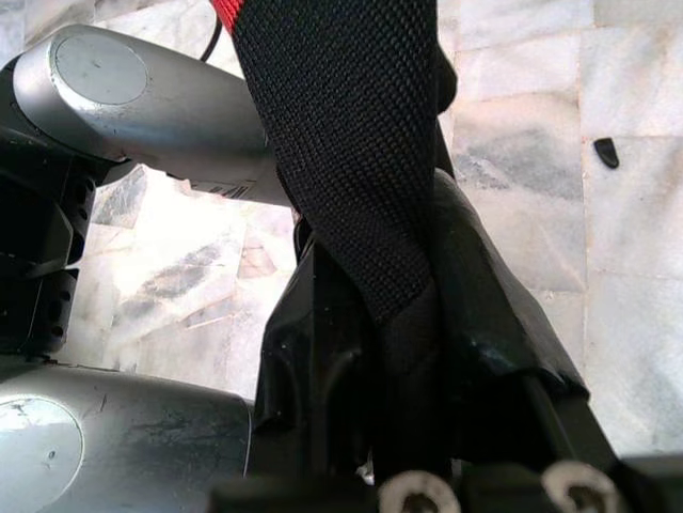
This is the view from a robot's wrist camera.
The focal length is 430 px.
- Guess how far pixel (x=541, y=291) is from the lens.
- 79.6 centimeters
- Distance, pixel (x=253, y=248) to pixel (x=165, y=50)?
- 77.8 centimeters
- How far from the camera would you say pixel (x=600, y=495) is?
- 6.1 centimeters
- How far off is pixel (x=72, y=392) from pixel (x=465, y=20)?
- 114.4 centimeters
